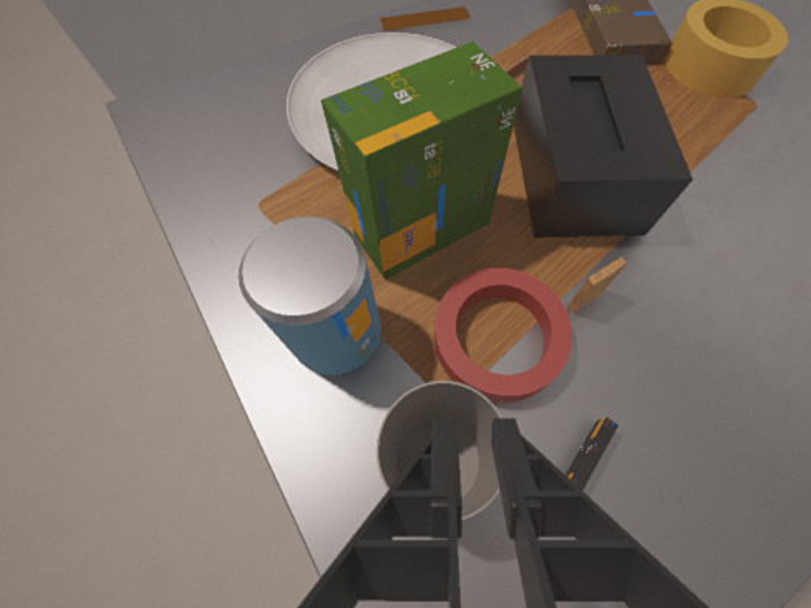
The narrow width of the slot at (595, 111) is 30 mm.
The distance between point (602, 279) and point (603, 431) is 112 mm.
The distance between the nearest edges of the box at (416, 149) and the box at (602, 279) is 107 mm.
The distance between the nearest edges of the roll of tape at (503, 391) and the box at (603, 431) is 45 mm.
